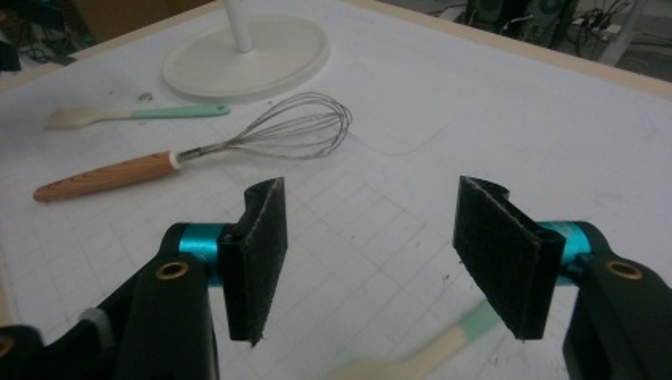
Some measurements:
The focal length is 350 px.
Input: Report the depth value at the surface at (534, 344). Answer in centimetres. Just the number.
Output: 18.5
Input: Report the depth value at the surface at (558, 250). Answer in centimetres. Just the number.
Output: 6.7
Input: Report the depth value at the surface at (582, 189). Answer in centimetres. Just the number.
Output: 25.3
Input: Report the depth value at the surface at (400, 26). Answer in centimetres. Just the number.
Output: 46.8
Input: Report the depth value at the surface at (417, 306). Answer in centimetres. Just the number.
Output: 20.4
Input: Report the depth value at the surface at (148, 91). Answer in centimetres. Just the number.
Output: 40.9
